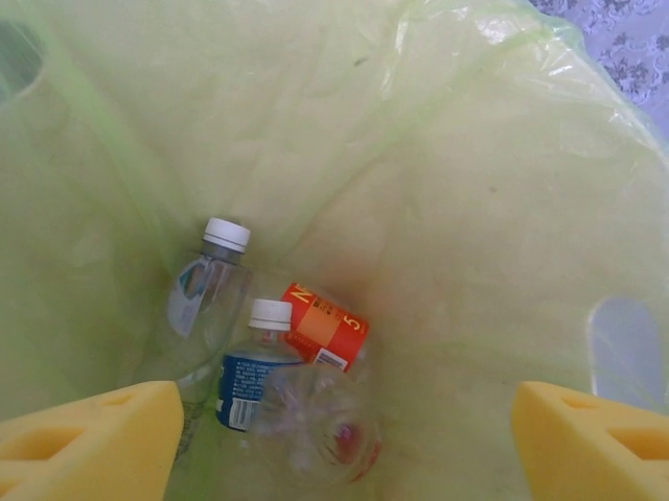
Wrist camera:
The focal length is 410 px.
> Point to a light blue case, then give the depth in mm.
Not in the image.
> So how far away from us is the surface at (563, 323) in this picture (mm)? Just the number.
175
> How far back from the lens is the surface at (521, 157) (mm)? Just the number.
185
